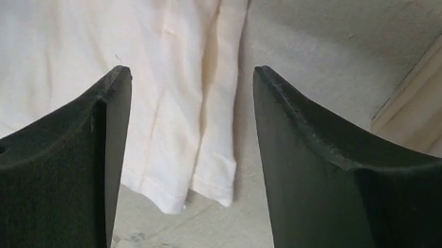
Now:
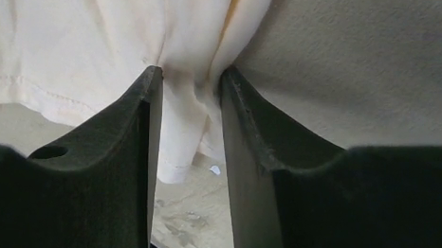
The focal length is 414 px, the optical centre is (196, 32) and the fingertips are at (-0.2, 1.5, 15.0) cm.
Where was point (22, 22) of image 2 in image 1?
[56, 90]
